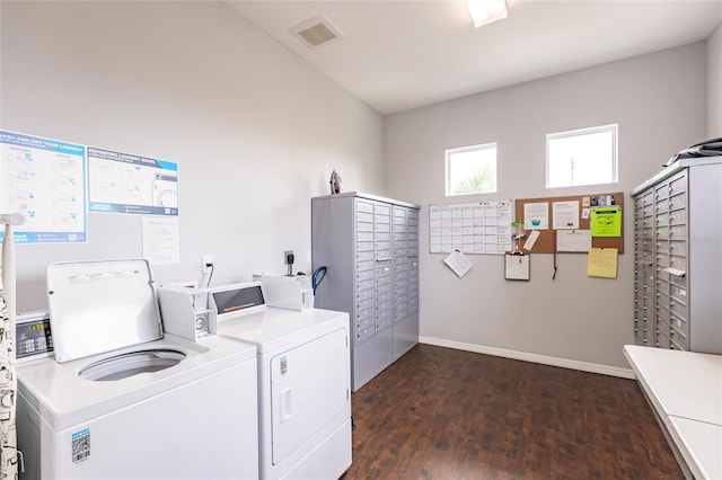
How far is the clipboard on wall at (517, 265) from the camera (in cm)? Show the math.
Edges: (517, 254), (517, 280)
True size ≈ 28.7 cm
Apparent size = 280 - 254 = 26 px
Focal length ≈ 330 px
Distance from the camera = focal length × true size / apparent size = 330 × 28.7 / 26 = 364.3 cm
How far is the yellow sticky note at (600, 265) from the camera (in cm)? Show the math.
Edges: (587, 263), (617, 263)
True size ≈ 29.7 cm
Apparent size = 617 - 587 = 30 px
Distance from the camera = focal length × true size / apparent size = 330 × 29.7 / 30 = 326.7 cm
